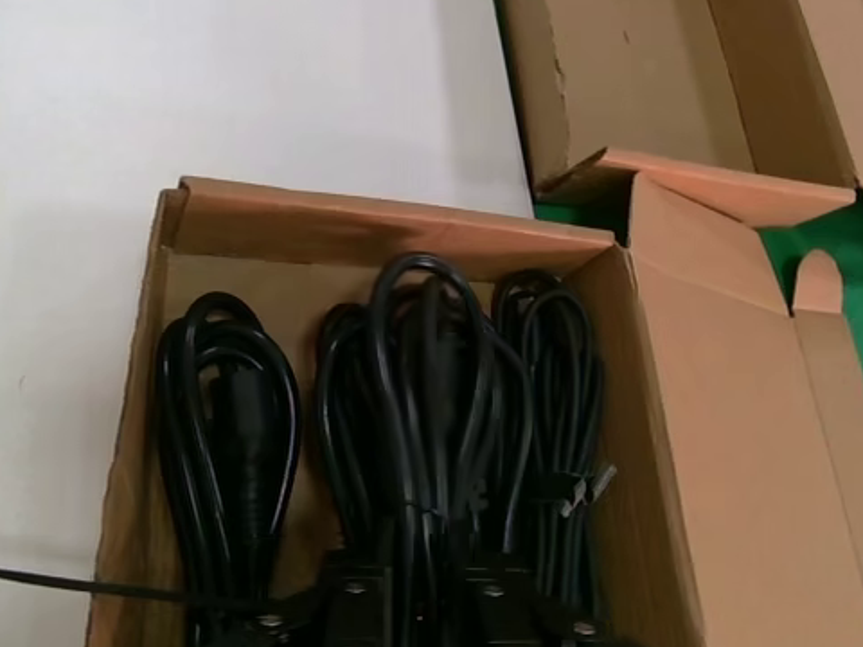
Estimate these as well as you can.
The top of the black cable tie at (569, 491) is four centimetres above the table.
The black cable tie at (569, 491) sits twenty-six centimetres from the camera.
